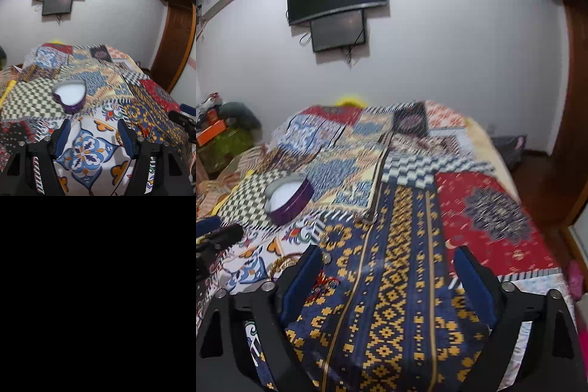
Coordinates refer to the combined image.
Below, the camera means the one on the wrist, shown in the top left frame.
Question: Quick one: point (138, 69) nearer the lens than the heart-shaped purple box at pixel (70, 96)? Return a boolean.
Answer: False

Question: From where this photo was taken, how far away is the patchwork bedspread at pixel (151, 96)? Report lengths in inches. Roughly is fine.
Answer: 11

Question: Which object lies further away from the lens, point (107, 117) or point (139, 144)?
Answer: point (107, 117)

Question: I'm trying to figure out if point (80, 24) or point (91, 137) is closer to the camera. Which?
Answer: point (91, 137)

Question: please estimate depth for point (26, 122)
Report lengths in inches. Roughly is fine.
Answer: 7

